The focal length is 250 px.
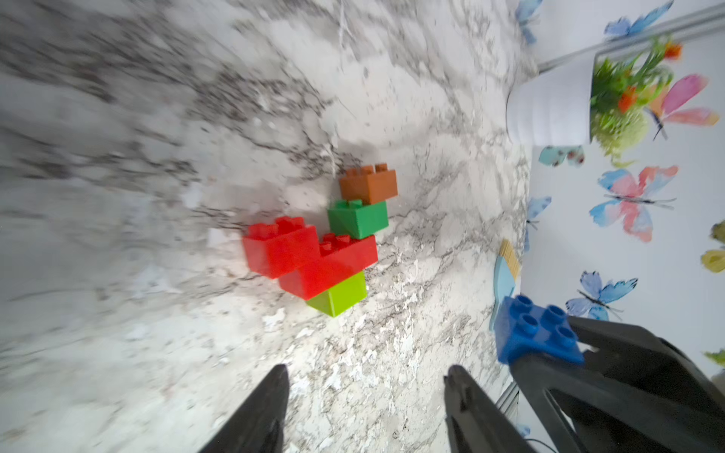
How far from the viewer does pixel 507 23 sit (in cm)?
43.2

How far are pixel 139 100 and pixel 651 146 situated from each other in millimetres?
810

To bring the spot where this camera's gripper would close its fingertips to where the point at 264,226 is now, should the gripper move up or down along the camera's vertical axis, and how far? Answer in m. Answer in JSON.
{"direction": "up", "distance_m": 0.053}

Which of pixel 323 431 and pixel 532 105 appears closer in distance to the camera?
pixel 323 431

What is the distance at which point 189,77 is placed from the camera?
12.5cm

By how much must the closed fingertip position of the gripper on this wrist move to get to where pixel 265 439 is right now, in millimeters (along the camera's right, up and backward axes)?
(-31, -10, 16)

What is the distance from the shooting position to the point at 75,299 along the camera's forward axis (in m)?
0.103

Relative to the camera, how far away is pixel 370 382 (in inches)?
9.41

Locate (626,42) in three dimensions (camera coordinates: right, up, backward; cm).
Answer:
(53.2, 36.1, -51.8)

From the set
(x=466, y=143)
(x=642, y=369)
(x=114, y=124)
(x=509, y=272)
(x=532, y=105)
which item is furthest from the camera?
(x=509, y=272)

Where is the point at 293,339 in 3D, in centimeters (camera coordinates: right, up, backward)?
(-5.0, -7.0, -17.7)

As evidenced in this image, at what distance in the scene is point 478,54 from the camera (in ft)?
1.177

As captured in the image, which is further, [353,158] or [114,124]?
[353,158]

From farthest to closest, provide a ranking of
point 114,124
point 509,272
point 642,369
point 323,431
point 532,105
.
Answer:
point 509,272 → point 532,105 → point 323,431 → point 642,369 → point 114,124

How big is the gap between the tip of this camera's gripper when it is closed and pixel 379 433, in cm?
21.2

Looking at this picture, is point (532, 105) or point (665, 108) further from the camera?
point (665, 108)

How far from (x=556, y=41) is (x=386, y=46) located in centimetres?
56.5

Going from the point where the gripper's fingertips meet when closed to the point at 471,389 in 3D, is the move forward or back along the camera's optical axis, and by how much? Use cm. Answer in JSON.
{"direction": "back", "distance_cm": 2.0}

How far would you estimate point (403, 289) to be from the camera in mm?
266

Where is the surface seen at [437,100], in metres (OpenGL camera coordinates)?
(0.082, 0.139, -0.289)

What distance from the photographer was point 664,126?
0.509m

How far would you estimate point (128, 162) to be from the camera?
0.112m

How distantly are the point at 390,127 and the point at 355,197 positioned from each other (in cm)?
8.7

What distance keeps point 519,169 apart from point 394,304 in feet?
1.490

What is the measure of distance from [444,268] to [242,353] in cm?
25.2

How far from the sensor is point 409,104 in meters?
0.252

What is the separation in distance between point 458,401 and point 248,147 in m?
0.151
